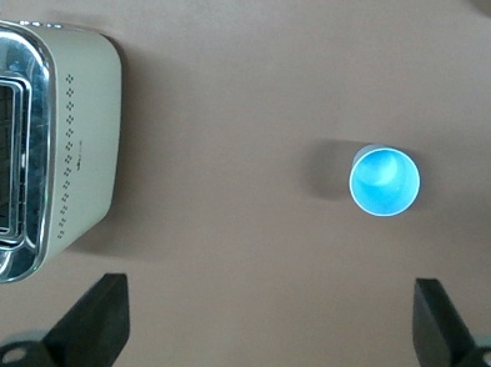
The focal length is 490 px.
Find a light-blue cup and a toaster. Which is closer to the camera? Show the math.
Light-blue cup: at (386, 179), depth: about 61.1 cm
Toaster: at (33, 88), depth: about 43.4 cm
Compare the depths: 43.4 < 61.1
Closer to the camera: toaster
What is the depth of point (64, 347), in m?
0.114
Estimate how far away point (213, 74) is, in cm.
60.7
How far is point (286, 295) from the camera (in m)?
0.645
